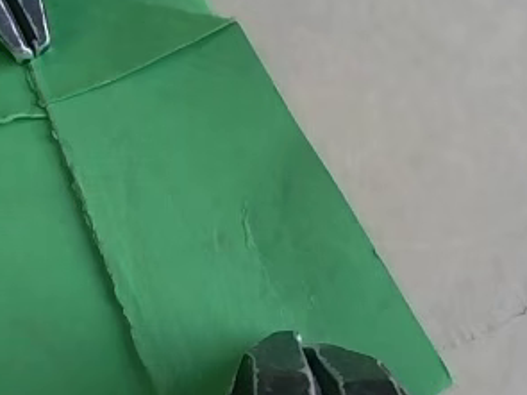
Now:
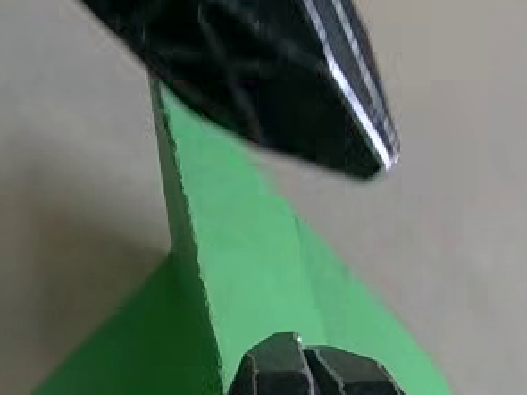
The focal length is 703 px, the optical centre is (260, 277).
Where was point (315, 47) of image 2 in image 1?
moved
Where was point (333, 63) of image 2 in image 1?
moved
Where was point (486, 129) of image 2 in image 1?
out of view
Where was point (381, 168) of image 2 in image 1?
moved
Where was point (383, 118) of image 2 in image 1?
moved
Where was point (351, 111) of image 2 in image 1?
moved
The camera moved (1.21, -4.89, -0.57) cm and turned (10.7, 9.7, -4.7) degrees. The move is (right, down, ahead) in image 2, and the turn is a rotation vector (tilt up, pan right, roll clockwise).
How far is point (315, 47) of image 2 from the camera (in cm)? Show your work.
In image 1: it moved, so can't triangulate
Estimated depth ≈ 8.3 cm
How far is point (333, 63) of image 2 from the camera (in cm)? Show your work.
In image 1: it moved, so can't triangulate
Estimated depth ≈ 8.4 cm
